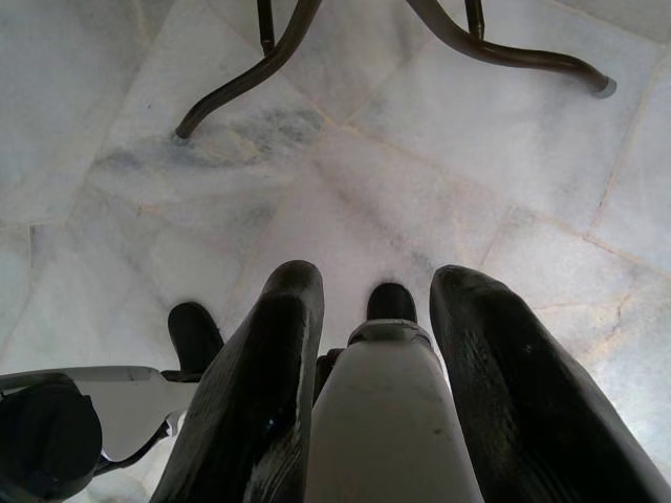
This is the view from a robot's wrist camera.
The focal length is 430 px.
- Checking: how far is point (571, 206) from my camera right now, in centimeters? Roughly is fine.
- 60 cm
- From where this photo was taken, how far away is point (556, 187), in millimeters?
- 608 mm
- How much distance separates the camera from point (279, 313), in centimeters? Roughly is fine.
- 7 cm
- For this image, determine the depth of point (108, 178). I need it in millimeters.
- 707 mm
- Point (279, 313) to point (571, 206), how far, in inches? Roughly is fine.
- 25 in
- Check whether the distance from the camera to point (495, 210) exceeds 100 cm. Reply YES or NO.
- NO
